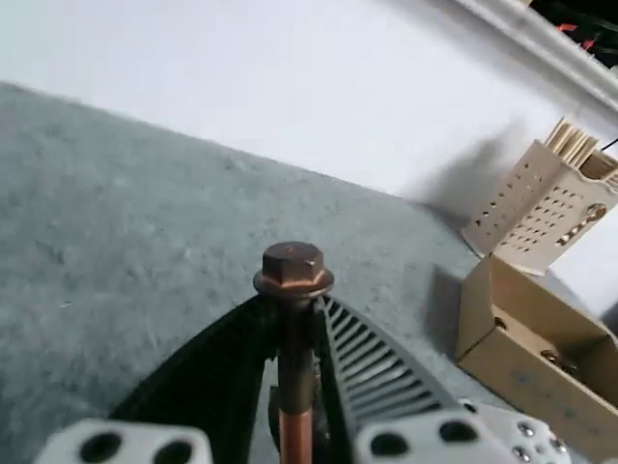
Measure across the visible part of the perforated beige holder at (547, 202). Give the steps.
Actual span ≈ 13.1 cm
Edges: (508, 175), (580, 236)
Span in pixels = √((580 − 508)² + (236 − 175)²) = 94 px
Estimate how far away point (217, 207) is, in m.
0.382
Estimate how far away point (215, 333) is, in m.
0.108
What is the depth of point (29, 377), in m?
0.200
